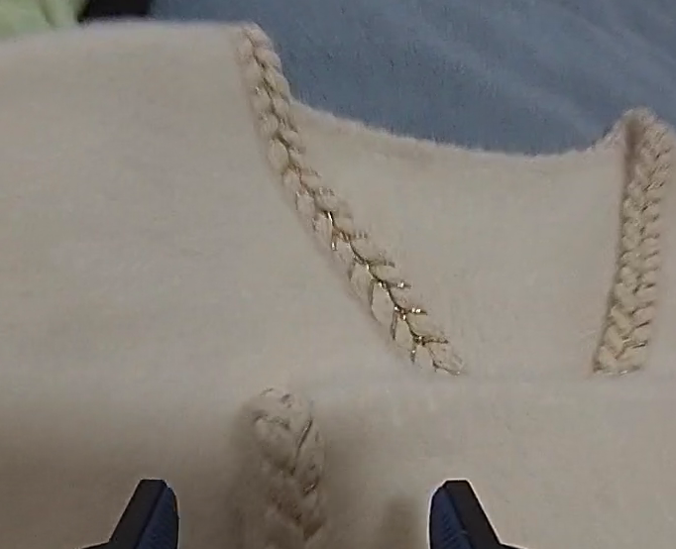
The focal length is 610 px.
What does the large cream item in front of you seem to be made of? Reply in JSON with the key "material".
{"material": "soft fabric"}
Is the gap between the camera and the cream fuzzy cardigan @ [62, 306] smaller than 3 inches? (Y/N)
N
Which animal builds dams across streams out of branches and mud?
Beavers build dams across streams out of branches and mud.
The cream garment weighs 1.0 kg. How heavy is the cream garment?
It weighs 1.0 kg.
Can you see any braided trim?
Yes, braided trim runs along parts of the item in front of you.
Range to the point at [146, 293]? No need to be exact.
~6 inches
Tell me the distance between the camera and the point at [86, 222]. No need to be exact.
~6 inches
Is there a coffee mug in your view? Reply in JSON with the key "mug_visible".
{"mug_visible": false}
Depth estimate for the point at [26, 173], please. No need to be exact.
~6 inches
